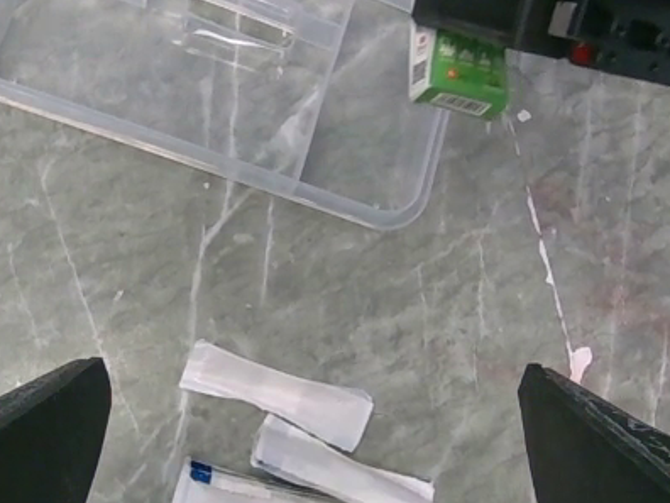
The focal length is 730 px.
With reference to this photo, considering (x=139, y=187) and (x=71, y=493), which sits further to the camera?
(x=139, y=187)

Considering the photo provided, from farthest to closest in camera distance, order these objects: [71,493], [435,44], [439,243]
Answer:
[439,243], [435,44], [71,493]

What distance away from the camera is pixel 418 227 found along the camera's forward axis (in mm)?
351

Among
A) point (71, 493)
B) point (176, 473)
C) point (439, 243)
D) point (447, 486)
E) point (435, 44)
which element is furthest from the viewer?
point (439, 243)

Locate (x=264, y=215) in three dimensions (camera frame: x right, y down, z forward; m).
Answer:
(-0.032, -0.016, 0.337)

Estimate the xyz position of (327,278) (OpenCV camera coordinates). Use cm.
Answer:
(-0.3, 1.3, 33.7)

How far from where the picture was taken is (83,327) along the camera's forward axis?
310 mm

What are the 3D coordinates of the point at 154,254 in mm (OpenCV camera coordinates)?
(-79, 2, 323)

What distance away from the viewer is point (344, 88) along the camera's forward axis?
359 millimetres

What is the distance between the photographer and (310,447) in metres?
0.306

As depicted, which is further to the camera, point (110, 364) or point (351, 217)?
point (351, 217)

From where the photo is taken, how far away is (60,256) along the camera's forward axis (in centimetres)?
31.4

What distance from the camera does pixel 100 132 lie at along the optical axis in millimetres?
313

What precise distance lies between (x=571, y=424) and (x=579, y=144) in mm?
290

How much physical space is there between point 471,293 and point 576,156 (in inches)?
3.74

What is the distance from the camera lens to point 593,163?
0.379 metres

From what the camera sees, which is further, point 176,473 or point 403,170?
point 403,170

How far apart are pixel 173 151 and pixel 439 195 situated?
5.00 inches

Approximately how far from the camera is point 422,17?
0.876 feet

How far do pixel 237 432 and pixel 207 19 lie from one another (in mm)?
193

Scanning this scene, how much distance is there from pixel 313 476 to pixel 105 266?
0.416 ft

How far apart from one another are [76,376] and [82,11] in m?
0.256

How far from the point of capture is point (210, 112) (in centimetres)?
34.2
